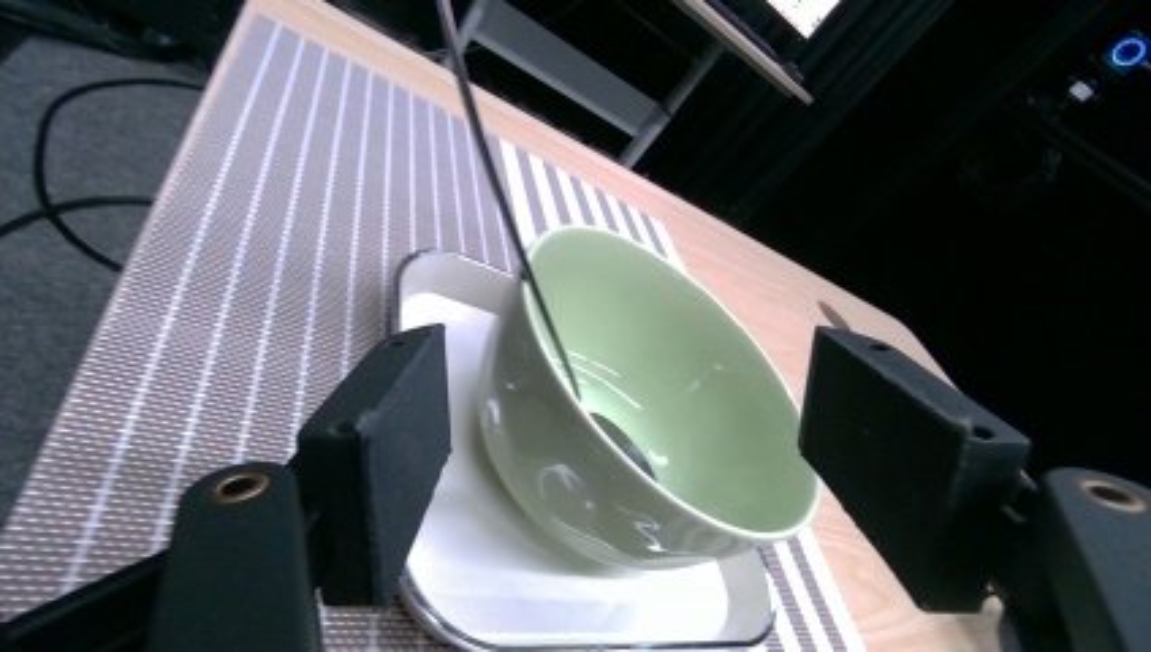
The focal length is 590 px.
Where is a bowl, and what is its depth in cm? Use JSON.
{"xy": [677, 406], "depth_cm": 24.3}
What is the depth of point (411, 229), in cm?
26.9
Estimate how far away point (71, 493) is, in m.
0.130
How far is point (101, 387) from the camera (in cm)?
14.8
